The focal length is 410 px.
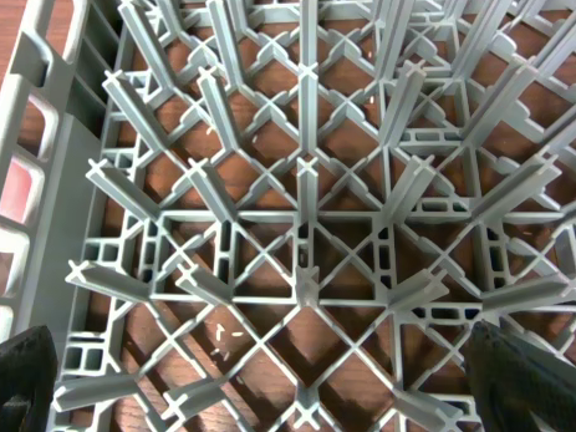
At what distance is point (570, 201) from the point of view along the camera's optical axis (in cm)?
26.5

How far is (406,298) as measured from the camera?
0.701 ft

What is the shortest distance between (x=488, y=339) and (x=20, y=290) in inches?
8.72

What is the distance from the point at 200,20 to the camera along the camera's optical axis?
1.058ft

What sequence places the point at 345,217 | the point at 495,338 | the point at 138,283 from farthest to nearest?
the point at 345,217
the point at 138,283
the point at 495,338

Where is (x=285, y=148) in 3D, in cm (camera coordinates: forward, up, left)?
(28.6, 4.8, 0.2)

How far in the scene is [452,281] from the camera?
247mm

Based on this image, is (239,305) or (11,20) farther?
(11,20)

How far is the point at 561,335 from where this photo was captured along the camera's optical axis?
23.6 cm

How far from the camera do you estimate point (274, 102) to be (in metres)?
0.28

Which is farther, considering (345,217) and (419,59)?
(419,59)

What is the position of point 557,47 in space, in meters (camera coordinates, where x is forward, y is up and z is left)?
(0.263, 0.106, -0.170)

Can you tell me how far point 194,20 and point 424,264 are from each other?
25.6 centimetres

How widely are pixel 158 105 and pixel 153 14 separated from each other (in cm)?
8.3

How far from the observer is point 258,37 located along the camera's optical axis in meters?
0.30

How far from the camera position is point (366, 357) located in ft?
0.77

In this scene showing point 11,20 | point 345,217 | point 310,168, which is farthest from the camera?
point 11,20

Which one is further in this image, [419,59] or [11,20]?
[11,20]

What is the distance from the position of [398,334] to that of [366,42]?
21.1cm

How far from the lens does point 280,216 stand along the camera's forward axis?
0.26 metres

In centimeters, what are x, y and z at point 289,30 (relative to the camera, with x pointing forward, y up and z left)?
(31.7, 14.6, -0.1)

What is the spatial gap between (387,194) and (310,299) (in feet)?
0.27

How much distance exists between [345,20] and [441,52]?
7.7 cm
